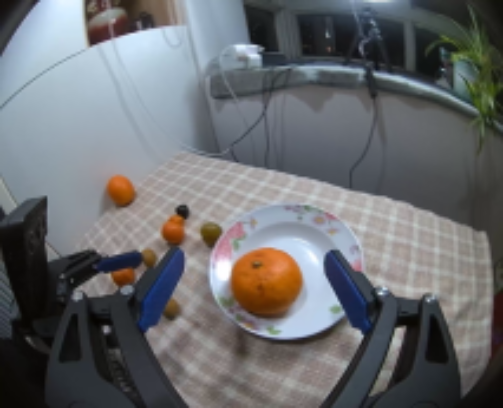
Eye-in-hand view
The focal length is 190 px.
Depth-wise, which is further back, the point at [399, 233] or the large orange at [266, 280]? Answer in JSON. {"answer": "point at [399, 233]"}
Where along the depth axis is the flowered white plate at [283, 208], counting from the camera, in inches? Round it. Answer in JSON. {"answer_in": 11}
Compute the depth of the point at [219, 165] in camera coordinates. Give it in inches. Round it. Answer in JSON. {"answer_in": 17}
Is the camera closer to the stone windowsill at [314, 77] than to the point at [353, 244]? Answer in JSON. {"answer": false}
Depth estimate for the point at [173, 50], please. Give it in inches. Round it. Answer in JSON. {"answer_in": 16}
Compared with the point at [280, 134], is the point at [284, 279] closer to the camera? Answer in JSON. {"answer": true}
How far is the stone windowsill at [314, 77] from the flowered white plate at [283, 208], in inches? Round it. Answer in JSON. {"answer_in": 12}
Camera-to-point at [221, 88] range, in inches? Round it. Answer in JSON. {"answer_in": 19}
